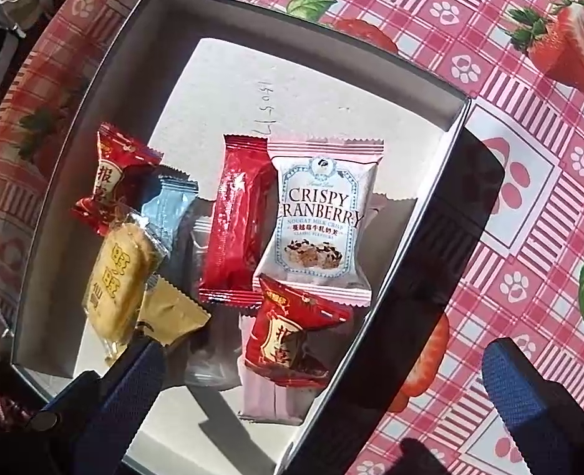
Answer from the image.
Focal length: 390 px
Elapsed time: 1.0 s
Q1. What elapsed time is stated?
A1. 1.0 s

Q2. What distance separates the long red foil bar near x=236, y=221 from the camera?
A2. about 8.5 in

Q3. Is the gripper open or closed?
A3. It is open.

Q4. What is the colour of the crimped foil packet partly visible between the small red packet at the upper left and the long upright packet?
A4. Light blue

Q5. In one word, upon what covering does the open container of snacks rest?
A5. Tablecloth

